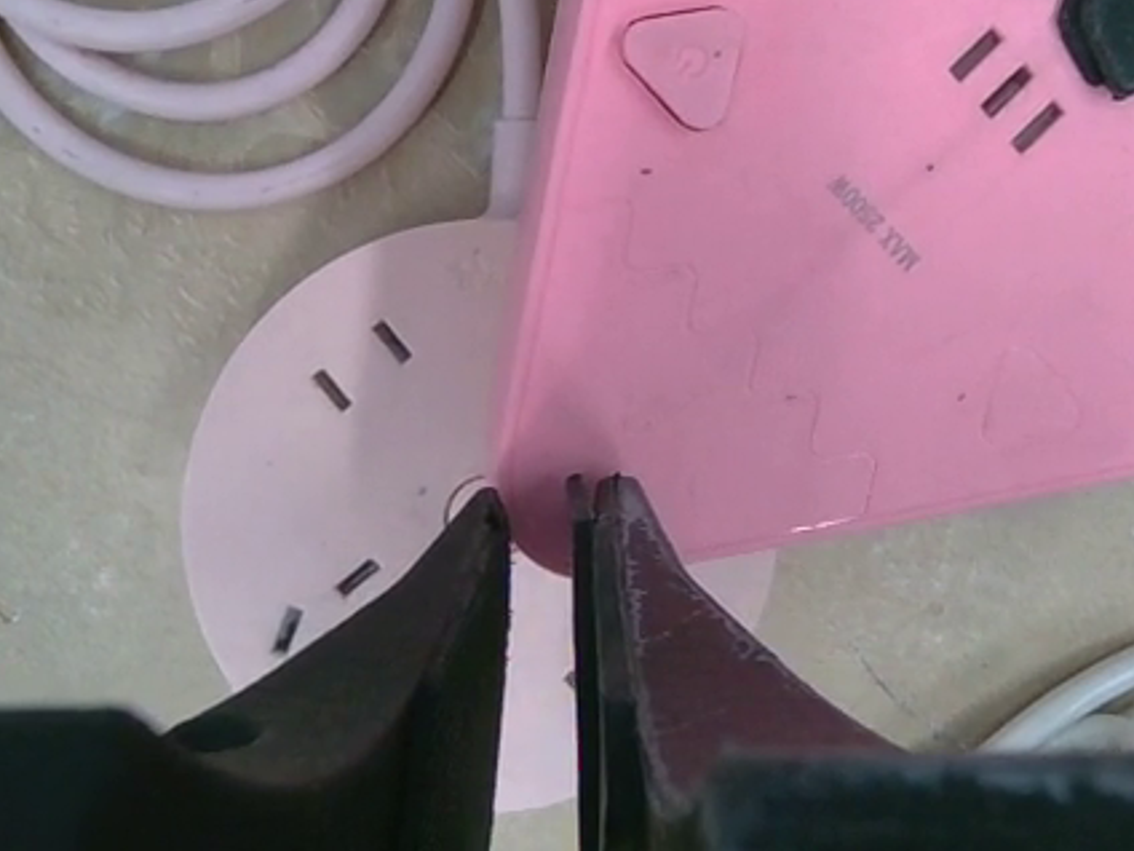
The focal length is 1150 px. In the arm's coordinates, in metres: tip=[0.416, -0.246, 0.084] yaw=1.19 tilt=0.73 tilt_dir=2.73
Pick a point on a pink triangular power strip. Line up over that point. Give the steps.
Pink triangular power strip: at (948, 287)
Going straight down, the gripper lands at: (561, 496)
Offset right in the image ≈ 0.050 m
Offset up in the image ≈ 0.028 m
Image right, in the arm's axes = (cos(yaw), sin(yaw)) = (cos(1.19), sin(1.19)) = (0.372, 0.928)
Image up, in the arm's axes = (-sin(yaw), cos(yaw)) = (-0.928, 0.372)
Move = offset right × image right + offset up × image up = 0.050 × (0.372, 0.928) + 0.028 × (-0.928, 0.372) = (-0.007, 0.057) m
New position = tip + move = (0.416, -0.246) + (-0.007, 0.057) = (0.409, -0.189) m
Length of the move = √((-0.007)² + 0.057²) = 0.057 m
Lined up before moving (within 0.02 m)? 0.057 ≥ 0.02, so no
